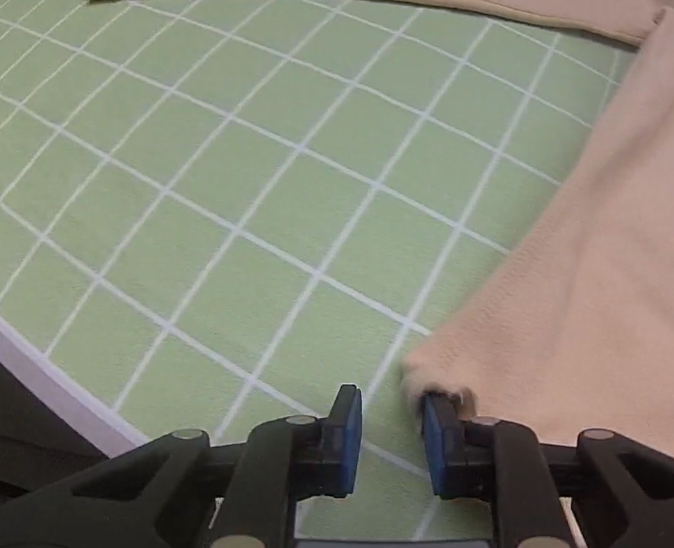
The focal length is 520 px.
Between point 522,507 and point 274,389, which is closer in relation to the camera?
point 522,507

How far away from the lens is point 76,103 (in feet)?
0.76

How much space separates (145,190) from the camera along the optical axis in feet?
0.69

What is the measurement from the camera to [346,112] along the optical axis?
22.8cm

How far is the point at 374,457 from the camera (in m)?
0.17

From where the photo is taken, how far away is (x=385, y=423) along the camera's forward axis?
17.2 centimetres

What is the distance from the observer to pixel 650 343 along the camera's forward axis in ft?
0.60

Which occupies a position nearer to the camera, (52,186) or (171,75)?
(52,186)

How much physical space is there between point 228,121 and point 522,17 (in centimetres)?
17.9

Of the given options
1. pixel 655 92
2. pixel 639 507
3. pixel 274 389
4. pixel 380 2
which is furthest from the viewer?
pixel 380 2

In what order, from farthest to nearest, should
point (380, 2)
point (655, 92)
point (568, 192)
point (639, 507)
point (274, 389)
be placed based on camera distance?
point (380, 2) > point (655, 92) > point (568, 192) > point (274, 389) > point (639, 507)

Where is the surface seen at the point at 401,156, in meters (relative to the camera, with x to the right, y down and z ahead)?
(0.027, -0.050, 0.219)

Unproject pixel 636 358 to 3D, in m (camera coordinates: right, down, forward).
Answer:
(0.118, 0.034, 0.179)

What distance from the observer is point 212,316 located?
187 mm

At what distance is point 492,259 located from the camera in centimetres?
19.9

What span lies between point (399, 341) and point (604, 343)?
8.1cm

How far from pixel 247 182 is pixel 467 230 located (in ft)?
0.30

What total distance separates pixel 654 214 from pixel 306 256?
6.45 inches

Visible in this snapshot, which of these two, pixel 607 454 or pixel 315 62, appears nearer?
pixel 607 454

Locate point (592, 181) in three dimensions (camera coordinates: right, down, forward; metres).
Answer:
(0.111, -0.041, 0.204)

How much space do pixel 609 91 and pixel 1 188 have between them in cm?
32.0

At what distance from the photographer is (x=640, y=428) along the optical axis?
166mm
